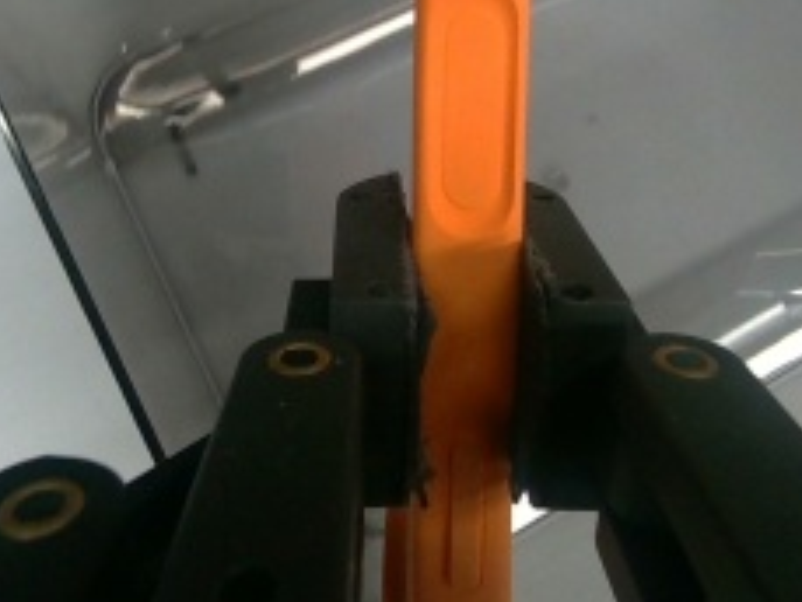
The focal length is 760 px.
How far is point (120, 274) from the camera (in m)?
0.203
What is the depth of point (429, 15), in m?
0.085
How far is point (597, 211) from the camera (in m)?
0.226
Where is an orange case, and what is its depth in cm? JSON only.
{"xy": [471, 68], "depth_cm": 8.5}
